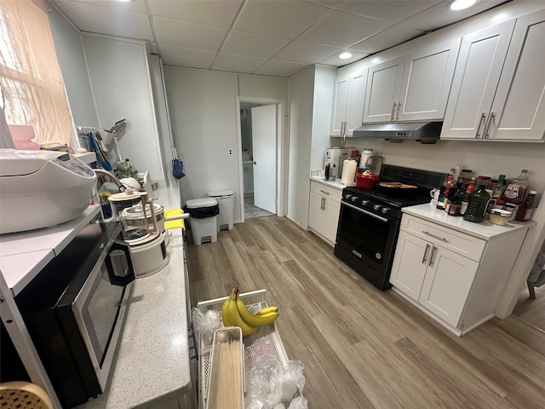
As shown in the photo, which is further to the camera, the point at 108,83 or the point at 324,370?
the point at 108,83

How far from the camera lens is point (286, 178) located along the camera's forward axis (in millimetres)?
3850

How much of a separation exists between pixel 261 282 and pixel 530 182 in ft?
7.72

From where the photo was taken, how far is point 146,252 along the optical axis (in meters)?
1.05

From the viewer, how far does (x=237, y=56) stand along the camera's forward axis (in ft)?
8.20

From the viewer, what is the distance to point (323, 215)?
299 centimetres

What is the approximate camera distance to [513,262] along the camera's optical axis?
5.50ft

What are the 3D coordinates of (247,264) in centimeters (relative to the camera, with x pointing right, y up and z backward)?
(-30, -72, -258)

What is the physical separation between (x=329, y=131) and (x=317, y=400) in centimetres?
290

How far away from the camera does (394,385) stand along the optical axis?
1.35 metres

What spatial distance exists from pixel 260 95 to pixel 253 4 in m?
1.88

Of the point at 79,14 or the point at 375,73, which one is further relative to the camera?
the point at 375,73

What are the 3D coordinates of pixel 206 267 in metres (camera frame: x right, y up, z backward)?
(-0.77, -0.73, -2.52)

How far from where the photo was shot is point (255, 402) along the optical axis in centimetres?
98

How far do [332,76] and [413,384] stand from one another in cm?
324

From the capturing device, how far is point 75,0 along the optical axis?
4.84 ft

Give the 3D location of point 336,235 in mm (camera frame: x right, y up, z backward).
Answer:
(798, -386, -2670)

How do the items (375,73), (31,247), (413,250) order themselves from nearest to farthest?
1. (31,247)
2. (413,250)
3. (375,73)

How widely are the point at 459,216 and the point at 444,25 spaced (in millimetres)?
1558

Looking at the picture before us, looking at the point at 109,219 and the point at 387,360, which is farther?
the point at 387,360

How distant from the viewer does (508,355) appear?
152 cm

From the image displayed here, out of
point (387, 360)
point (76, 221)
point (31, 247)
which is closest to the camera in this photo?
point (31, 247)

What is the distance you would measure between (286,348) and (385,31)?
2706mm
